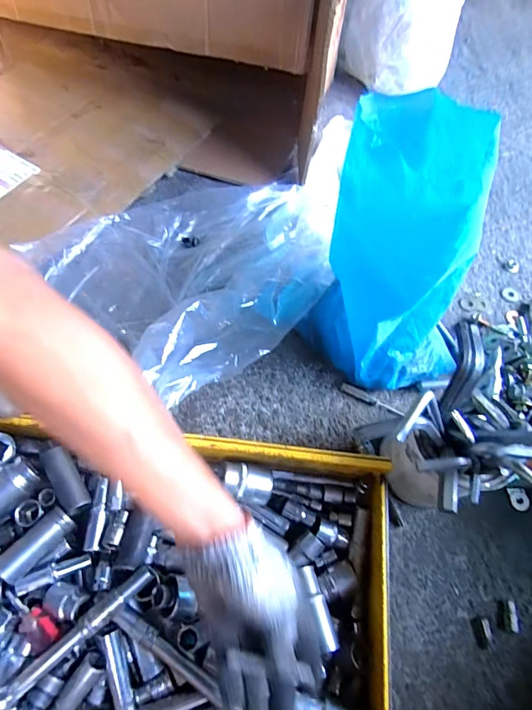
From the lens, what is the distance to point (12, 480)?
1.408 feet

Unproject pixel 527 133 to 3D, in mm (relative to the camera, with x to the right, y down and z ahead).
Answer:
(549, -464, 849)

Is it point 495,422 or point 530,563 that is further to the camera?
point 530,563

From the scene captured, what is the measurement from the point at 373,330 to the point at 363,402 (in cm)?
13.6

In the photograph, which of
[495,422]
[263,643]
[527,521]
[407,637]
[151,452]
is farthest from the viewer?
[527,521]

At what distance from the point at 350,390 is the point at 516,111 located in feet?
2.60

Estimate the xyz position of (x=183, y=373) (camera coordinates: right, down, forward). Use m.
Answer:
(-0.104, 0.025, 0.482)

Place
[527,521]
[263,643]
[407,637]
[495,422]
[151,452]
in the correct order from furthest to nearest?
[527,521]
[407,637]
[495,422]
[263,643]
[151,452]

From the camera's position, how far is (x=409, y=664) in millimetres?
403

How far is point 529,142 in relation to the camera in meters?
0.83

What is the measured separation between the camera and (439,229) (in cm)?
33.0

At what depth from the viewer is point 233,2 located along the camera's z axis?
62.6 centimetres

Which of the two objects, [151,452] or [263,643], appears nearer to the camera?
[151,452]

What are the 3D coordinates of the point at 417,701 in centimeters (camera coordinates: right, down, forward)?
(15.8, 36.2, 38.8)

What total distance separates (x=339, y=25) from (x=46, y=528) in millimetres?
957

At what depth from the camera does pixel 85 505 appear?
438mm

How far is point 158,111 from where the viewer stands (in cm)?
82.7

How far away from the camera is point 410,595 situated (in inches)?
17.10

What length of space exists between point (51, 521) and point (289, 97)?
34.05 inches

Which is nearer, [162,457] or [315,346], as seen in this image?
[162,457]

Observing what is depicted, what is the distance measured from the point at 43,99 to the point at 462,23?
1.02 metres

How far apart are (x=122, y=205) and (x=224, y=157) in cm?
22.7

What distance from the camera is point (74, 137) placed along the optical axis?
784mm
